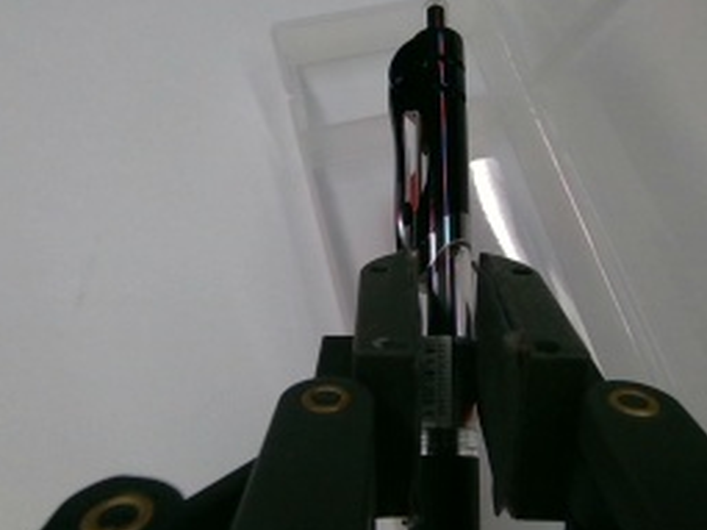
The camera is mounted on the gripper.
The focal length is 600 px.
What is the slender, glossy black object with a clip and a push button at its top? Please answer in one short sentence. It is a retractable pen.
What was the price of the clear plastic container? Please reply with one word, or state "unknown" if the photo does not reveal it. Unknown
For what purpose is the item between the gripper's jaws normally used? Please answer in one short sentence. It is normally used for writing.
Depth comparison between the point at [536, 425] and the point at [81, 34]: which is farther? Tell me briefly. It's the point at [81, 34].
Is the camera more than 0.064 meters away from the black pen at [428, 134]? (yes/no) yes
